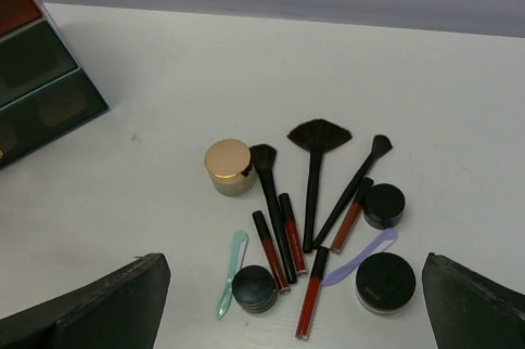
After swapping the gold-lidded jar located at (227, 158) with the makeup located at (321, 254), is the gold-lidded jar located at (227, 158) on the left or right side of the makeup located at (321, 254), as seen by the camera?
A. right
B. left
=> A. right
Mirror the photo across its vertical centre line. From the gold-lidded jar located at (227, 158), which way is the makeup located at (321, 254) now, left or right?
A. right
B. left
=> B. left
